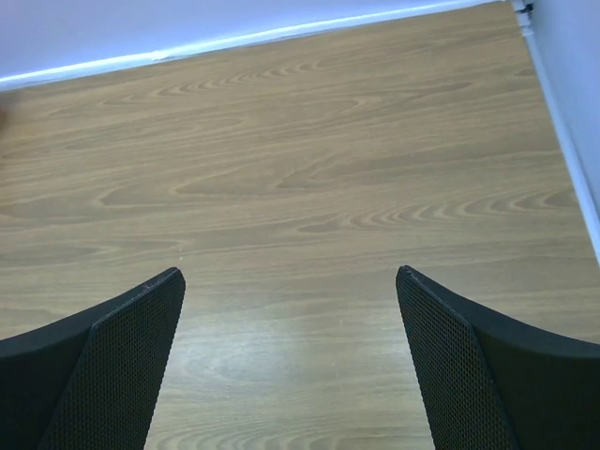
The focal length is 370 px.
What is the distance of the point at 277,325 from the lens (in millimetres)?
373

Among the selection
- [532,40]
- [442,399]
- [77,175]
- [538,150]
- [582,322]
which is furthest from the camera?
[77,175]

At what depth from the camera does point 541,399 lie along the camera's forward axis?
0.196 feet

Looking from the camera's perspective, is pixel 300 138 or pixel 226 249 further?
pixel 300 138

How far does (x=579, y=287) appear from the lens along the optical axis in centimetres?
33.1

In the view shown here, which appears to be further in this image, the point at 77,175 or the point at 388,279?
the point at 77,175

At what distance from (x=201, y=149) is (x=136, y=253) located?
155mm

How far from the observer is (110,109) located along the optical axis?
0.55 m

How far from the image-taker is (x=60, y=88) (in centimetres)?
59.5

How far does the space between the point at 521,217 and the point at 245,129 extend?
1.107ft

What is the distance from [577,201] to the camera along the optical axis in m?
0.36

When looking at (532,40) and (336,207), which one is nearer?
(336,207)

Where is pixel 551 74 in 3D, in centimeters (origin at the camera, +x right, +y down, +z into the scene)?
(29.1, -17.8, 42.4)

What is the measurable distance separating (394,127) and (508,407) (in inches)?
15.91

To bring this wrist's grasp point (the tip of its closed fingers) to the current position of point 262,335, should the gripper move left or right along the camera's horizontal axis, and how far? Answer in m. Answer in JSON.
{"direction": "left", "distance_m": 0.035}

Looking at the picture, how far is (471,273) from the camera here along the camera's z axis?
355 millimetres

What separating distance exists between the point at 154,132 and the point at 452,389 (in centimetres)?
51.5

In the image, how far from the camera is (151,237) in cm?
44.5

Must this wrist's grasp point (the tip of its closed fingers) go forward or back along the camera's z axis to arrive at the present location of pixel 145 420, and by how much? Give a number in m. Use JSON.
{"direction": "back", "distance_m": 0.036}

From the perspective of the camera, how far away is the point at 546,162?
0.38 meters

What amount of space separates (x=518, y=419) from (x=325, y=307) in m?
0.31

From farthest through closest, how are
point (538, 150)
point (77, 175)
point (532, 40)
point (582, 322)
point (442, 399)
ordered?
1. point (77, 175)
2. point (532, 40)
3. point (538, 150)
4. point (582, 322)
5. point (442, 399)

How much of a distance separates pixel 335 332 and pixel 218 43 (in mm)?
461

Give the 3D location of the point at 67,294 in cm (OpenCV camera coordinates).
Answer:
(-28.2, 8.1, 43.7)

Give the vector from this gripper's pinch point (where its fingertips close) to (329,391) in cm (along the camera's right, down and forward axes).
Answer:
(3.1, 13.3, 19.0)

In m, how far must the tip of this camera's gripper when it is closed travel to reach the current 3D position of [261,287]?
0.25

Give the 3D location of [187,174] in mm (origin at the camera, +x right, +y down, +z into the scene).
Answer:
(-147, -67, 471)
